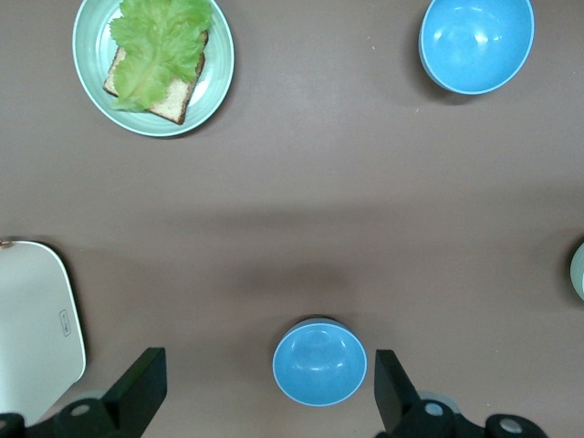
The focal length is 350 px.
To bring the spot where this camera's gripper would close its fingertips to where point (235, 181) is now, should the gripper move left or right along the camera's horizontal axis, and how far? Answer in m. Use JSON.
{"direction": "left", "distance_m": 0.072}

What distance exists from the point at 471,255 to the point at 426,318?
0.12 meters

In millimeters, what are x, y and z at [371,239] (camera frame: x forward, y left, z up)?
(518, -113, -24)

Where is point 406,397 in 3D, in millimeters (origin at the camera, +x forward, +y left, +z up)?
(114, -36, -57)

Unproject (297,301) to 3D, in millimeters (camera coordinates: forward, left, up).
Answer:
(540, -3, -120)

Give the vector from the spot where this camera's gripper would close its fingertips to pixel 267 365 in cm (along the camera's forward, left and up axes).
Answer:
(40.0, 3.3, -16.6)

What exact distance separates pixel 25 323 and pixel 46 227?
147 millimetres

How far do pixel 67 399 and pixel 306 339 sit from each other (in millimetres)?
405

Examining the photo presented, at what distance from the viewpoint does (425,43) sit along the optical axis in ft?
1.46

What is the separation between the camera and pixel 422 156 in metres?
0.49

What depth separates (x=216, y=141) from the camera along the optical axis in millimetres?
485

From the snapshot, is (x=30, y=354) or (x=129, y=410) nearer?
(x=129, y=410)

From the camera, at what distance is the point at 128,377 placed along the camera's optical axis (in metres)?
0.12

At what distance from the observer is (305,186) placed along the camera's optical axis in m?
0.50

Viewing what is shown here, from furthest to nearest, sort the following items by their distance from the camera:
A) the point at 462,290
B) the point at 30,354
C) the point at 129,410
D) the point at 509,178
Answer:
the point at 462,290 > the point at 509,178 > the point at 30,354 > the point at 129,410

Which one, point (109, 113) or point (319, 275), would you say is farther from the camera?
point (319, 275)

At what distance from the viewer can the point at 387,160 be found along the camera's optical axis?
0.49 metres

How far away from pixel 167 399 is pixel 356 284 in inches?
14.30

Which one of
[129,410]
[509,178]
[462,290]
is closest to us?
[129,410]

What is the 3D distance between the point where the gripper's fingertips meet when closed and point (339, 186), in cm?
36.2

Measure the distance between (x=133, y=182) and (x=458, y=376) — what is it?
58.7cm

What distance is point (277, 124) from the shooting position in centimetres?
48.1

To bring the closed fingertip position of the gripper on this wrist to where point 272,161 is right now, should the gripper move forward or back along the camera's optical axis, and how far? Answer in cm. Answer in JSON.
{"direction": "forward", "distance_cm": 32.7}

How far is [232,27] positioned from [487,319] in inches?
22.25

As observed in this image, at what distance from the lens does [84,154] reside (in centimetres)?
48.7

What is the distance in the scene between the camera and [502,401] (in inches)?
22.99

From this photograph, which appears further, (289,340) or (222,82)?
(289,340)
